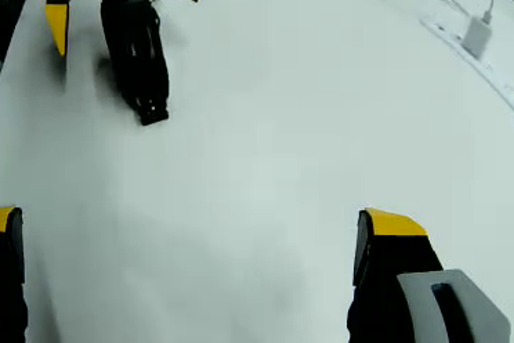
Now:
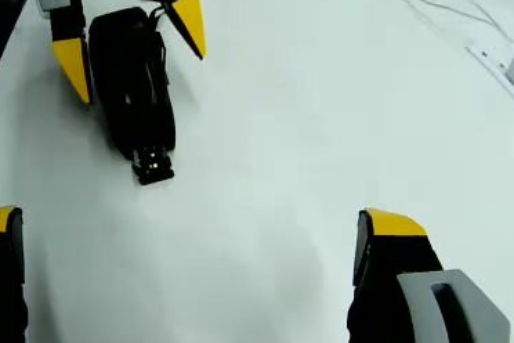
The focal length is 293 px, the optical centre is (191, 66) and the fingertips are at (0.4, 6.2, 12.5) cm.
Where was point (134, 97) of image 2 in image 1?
[138, 49]
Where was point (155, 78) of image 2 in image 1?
[153, 37]
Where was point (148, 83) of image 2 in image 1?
[148, 41]
